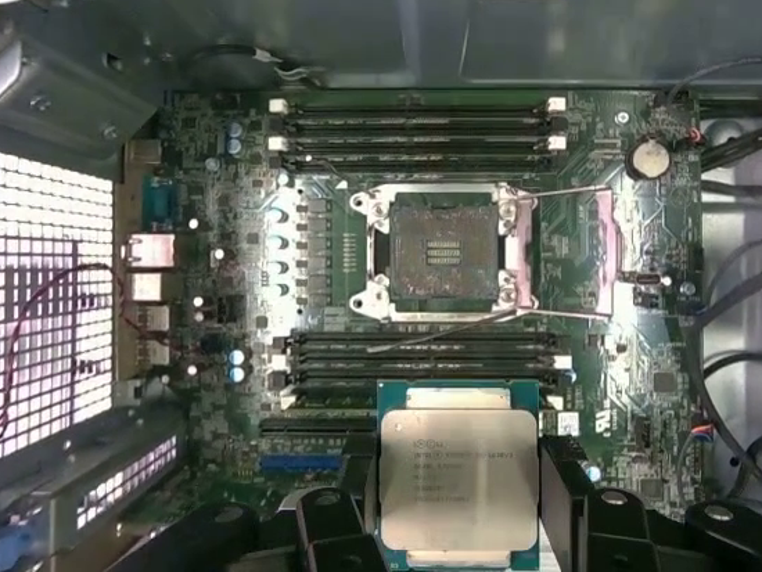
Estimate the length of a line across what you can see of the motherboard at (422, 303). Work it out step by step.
Physical span ≈ 30.5 cm
Edge pixels: (136, 306), (698, 301)
Apparent span = √((698 − 136)² + (306 − 301)²) = 562 px
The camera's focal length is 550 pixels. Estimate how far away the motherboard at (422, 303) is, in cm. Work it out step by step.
Depth = focal length × physical span / apparent span = 550 × 30.5 / 562 = 29.8 cm
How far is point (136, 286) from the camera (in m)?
0.28
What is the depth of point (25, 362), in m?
0.21
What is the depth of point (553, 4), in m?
0.21
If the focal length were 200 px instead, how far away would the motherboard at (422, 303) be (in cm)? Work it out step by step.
Depth = focal length × physical span / apparent span = 200 × 30.5 / 562 = 10.9 cm
